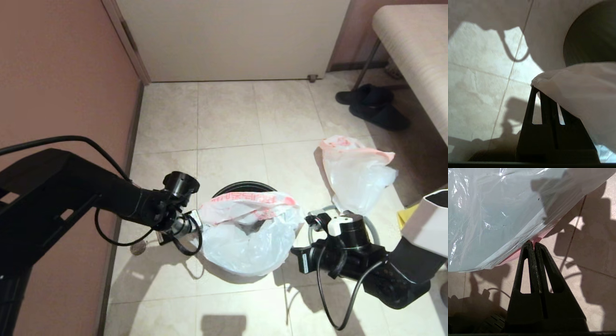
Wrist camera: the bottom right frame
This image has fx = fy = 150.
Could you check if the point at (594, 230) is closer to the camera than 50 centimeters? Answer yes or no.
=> Yes
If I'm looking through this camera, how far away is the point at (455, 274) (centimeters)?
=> Somewhere near 53.6 centimeters.
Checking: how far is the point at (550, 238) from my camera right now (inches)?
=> About 14.7 inches from the camera.
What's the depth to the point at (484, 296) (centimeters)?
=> It's about 49.8 centimeters away.
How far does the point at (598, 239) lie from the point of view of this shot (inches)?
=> Its depth is about 13.1 inches.
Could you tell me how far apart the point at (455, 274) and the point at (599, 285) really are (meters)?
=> Estimated: 0.474 meters.
